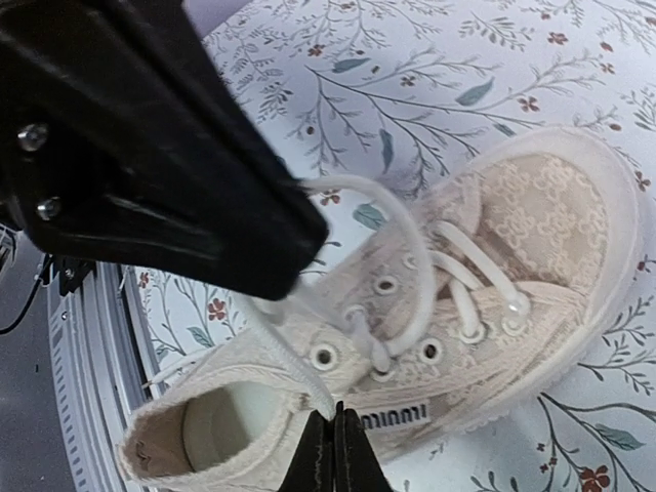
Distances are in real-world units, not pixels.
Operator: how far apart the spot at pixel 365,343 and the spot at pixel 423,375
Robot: 2.2 cm
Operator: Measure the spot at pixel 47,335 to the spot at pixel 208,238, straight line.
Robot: 40.6 cm
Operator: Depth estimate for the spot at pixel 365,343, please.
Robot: 10.8 cm
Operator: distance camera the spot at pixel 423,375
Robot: 10.4 cm
